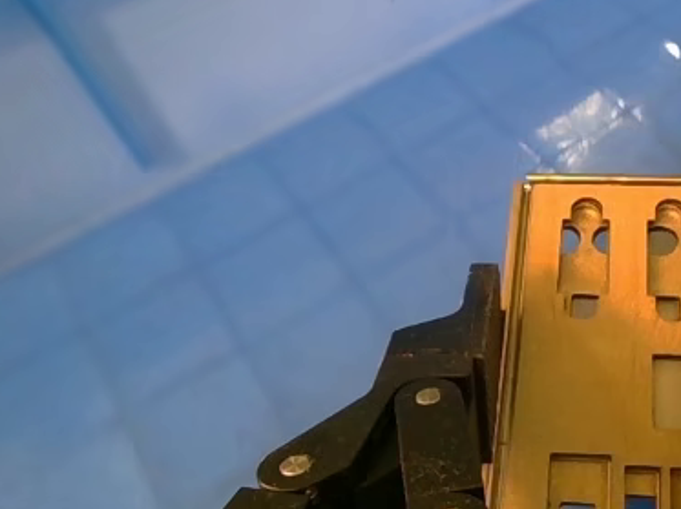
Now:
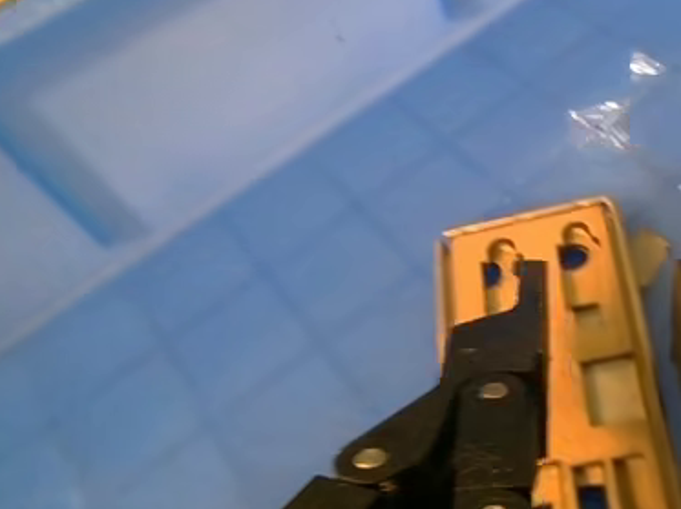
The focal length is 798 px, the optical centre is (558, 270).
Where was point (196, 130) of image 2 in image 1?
[247, 66]
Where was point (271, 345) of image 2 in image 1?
[304, 280]
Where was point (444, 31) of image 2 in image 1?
[490, 2]
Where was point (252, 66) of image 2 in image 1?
[309, 11]
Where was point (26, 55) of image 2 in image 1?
out of view
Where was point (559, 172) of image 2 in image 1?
[592, 147]
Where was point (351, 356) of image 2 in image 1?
[384, 297]
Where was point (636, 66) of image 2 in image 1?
[666, 57]
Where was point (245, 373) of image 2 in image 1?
[278, 303]
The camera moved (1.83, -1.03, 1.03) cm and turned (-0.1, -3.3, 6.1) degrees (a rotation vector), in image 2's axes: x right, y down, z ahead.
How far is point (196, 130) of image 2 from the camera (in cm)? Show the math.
Same point in image 1: (247, 66)
Lens distortion: small
Corrected for the turn = (247, 66) rotated by (0.1, 3.3, -6.1) degrees = (279, 100)
Disparity in x = 279 - 196 = 83 px
Pixels from centre = 279 - 558 = -279 px
Depth = (focal length × move right - pixels from centre × move ahead) / disparity = (798 × 1.83 - (-279) × 1.03) / 83 = (1460.34 - (-287.37)) / 83 = 1747.71 / 83 = 21.1 cm
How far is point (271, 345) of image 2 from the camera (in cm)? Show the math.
Same point in image 1: (304, 280)
Lens distortion: small
Corrected for the turn = (304, 280) rotated by (0.1, 3.3, -6.1) degrees = (356, 303)
Disparity in x = 356 - 271 = 85 px
Pixels from centre = 356 - 558 = -202 px
Depth = (focal length × move right - pixels from centre × move ahead) / disparity = (798 × 1.83 - (-202) × 1.03) / 85 = (1460.34 - (-208.06)) / 85 = 1668.4 / 85 = 19.6 cm
